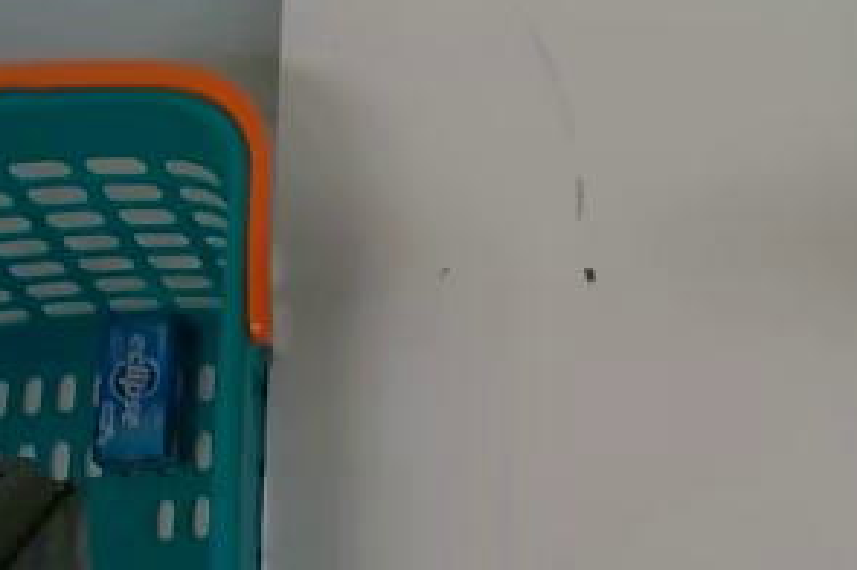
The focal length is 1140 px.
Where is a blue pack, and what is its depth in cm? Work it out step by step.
Position in the image: (140, 364)
Edge pixels: (132, 468), (143, 317)
Size in the image = √((143 − 132)² + (468 − 317)²) = 151 px
Physical size ≈ 7.8 cm
Depth = focal length × physical size / size in the image = 1140 × 7.8 / 151 = 58.9 cm
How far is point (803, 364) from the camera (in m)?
0.442
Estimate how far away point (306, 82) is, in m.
0.488
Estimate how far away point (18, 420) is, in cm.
58.4
